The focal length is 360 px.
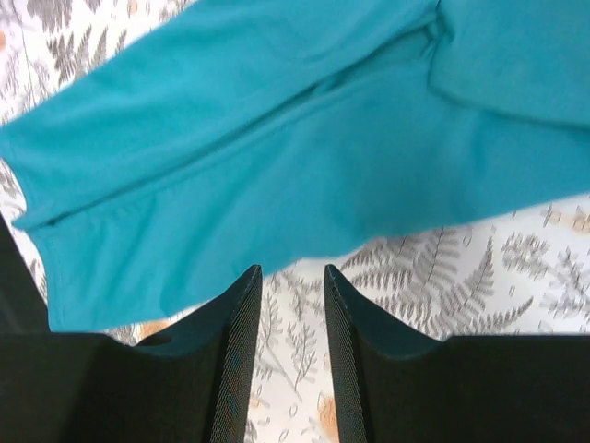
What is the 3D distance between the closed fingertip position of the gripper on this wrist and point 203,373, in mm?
93

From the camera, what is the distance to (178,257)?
290mm

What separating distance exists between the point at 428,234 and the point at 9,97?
1.298 feet

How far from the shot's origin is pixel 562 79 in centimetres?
19.0

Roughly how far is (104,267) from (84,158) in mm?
96

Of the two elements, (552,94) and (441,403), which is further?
(552,94)

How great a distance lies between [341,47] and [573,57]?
0.12 meters

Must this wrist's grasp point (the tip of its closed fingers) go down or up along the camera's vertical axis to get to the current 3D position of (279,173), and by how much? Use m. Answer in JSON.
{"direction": "up", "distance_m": 0.055}

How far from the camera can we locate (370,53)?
216 mm

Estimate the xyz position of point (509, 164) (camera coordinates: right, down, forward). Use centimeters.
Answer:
(12.2, -3.5, 20.5)

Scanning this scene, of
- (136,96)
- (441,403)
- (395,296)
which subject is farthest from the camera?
(136,96)

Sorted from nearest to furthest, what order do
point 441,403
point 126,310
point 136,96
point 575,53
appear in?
point 441,403, point 575,53, point 136,96, point 126,310

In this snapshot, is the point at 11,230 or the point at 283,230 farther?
the point at 11,230

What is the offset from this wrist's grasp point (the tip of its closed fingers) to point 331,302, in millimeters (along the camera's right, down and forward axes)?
(13, 5, -33)

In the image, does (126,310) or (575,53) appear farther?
(126,310)

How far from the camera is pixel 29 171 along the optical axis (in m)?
0.33

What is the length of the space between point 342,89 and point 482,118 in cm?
8.5

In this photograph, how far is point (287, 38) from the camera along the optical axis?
241mm

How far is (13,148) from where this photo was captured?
0.33 meters

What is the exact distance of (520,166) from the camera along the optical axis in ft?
0.67

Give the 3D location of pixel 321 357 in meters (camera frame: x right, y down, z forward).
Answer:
(0.019, 0.097, 0.265)

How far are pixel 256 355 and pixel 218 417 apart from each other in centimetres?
22.6

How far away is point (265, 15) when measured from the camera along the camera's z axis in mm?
245

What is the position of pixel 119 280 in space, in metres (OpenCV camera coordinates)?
(-0.153, 0.047, 0.313)

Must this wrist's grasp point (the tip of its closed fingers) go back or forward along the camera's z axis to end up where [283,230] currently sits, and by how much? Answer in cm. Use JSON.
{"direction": "forward", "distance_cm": 10.9}

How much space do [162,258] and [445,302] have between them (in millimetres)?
216

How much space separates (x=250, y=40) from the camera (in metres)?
0.25
